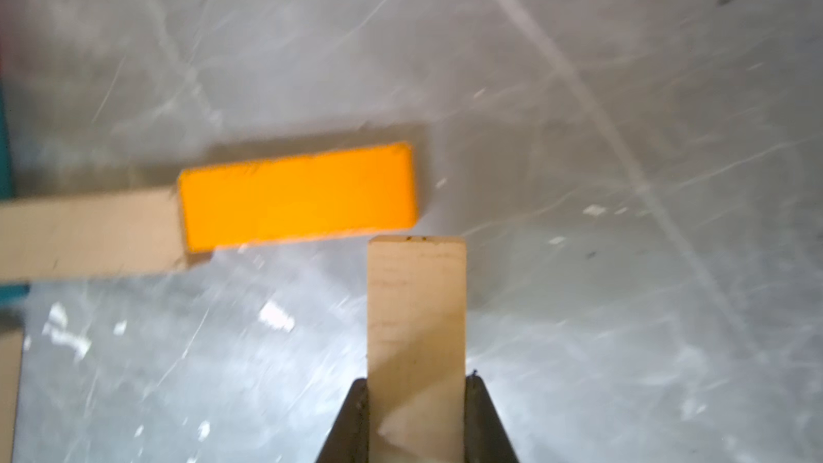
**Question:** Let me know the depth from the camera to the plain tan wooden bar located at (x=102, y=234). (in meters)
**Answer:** Close to 0.136 m.

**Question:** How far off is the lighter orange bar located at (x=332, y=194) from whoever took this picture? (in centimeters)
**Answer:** The depth is 12.8 cm.

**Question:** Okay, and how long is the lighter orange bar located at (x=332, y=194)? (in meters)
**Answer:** Roughly 0.088 m.

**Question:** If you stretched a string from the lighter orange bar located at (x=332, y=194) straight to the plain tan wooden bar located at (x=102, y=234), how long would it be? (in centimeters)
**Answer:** Estimated: 9.4 cm.

